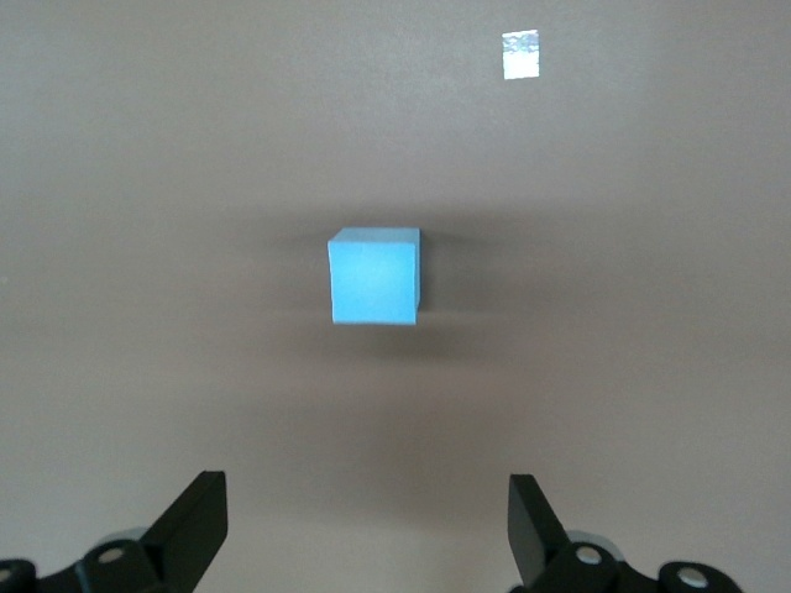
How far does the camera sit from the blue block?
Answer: 34.8 cm
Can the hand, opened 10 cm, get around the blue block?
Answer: yes
